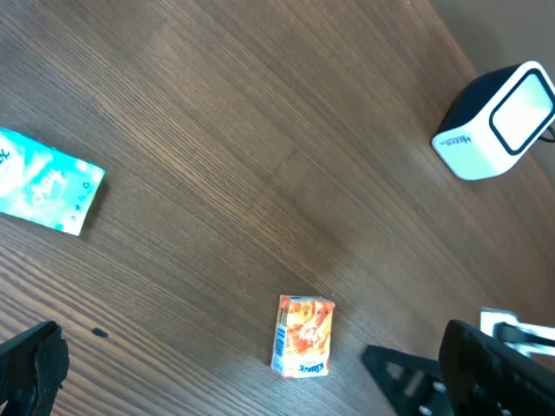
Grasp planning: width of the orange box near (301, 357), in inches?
Something like 2.1 inches.
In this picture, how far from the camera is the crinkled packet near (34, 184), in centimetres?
Roughly 25.1 centimetres from the viewpoint.
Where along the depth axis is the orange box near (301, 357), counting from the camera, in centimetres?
Depth: 35.3 centimetres.
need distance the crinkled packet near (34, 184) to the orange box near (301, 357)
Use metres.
roughly 0.268 metres
